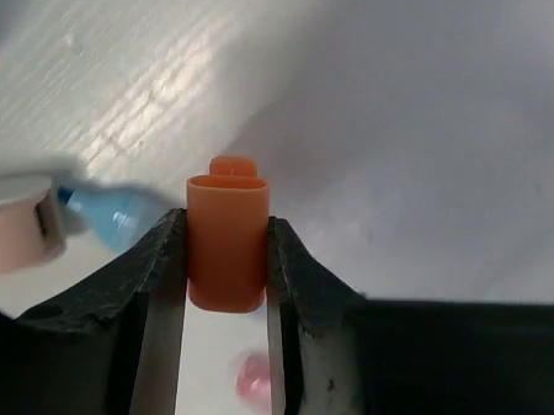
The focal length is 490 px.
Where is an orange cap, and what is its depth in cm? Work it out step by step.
Position in the image: (227, 198)
Opposite edges: (228, 157), (228, 312)
Size in the image = 312 - 157 = 155 px
Actual size: about 4.4 cm
Depth = focal length * actual size / size in the image = 490 * 4.4 / 155 = 13.9 cm
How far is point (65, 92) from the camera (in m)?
0.169
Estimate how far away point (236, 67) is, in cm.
16.2
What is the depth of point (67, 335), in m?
0.049
